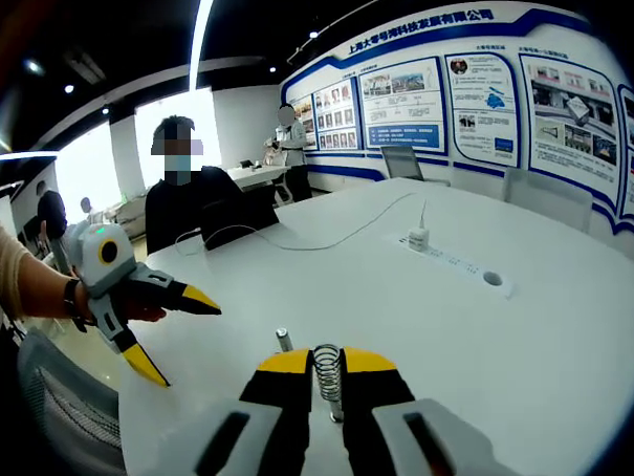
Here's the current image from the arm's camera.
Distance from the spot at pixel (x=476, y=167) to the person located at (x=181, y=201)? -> 2194 millimetres
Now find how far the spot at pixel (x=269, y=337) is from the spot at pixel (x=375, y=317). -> 142 millimetres
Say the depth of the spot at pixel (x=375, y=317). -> 271 millimetres
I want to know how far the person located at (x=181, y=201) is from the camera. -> 643 millimetres
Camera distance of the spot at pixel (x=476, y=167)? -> 1568 millimetres
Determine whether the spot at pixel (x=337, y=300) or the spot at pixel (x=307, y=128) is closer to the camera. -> The spot at pixel (x=337, y=300)
